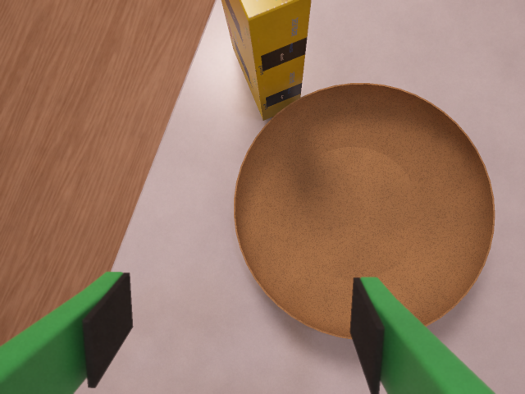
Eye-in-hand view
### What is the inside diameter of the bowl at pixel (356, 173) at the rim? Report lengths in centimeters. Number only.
17

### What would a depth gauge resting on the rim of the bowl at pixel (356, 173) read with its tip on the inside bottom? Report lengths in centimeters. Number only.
4

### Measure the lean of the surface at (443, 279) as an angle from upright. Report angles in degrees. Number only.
46

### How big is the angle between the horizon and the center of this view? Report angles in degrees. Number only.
82

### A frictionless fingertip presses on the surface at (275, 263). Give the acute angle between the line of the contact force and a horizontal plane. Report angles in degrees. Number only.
57

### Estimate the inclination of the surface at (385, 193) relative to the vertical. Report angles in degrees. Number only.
90

